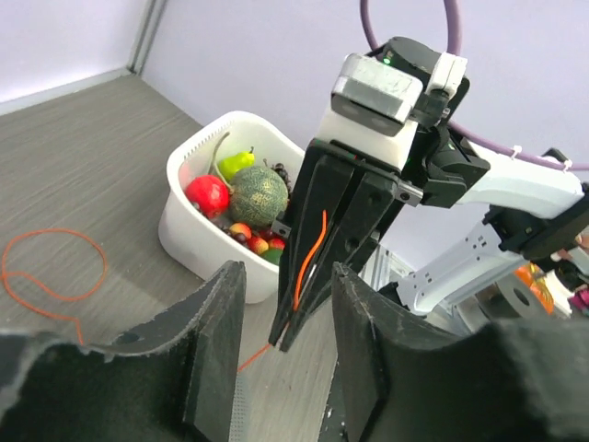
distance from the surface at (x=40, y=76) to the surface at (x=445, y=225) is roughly 92 cm
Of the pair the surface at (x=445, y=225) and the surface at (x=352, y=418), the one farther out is the surface at (x=445, y=225).
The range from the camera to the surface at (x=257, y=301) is 61 cm.
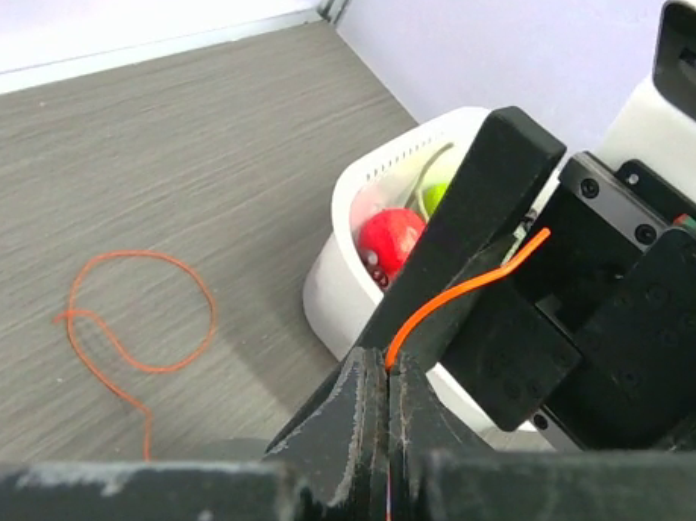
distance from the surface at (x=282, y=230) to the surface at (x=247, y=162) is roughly 9 cm
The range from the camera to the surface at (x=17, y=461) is 43 cm.
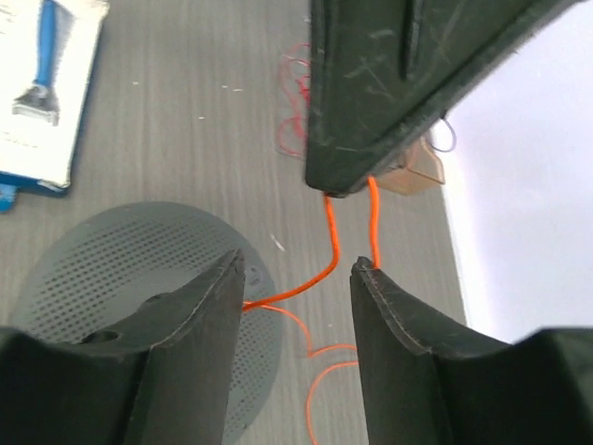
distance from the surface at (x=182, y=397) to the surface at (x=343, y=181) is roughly 6 cm
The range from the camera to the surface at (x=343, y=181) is 11 cm.
